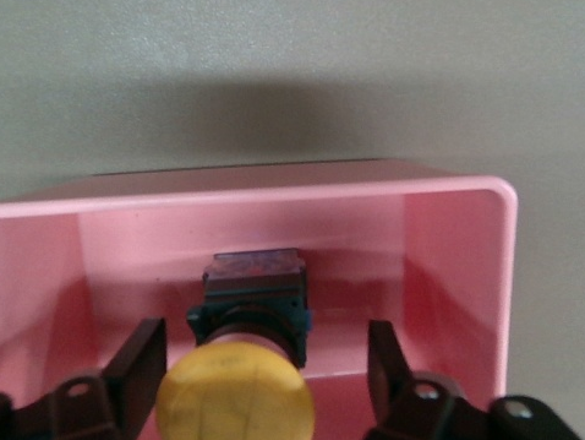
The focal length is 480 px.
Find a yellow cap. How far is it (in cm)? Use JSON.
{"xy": [234, 403], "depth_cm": 10.9}
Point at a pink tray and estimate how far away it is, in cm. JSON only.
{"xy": [44, 277], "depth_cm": 15.1}
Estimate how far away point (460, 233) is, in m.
0.147
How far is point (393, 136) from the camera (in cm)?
18.7
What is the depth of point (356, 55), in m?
0.179
